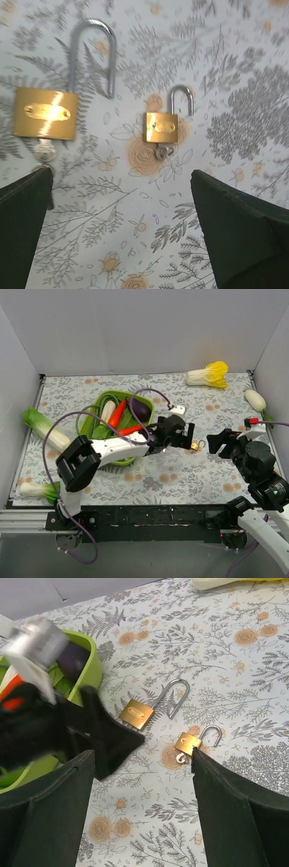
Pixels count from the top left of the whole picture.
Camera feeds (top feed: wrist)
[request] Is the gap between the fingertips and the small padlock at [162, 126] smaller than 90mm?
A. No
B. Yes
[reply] A.
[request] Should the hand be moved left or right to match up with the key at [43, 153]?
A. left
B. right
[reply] A.
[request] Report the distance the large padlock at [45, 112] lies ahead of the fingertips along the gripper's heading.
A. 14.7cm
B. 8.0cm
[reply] B.
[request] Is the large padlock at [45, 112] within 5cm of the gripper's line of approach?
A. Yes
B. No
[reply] B.
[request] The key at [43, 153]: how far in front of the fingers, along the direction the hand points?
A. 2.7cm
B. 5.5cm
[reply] B.
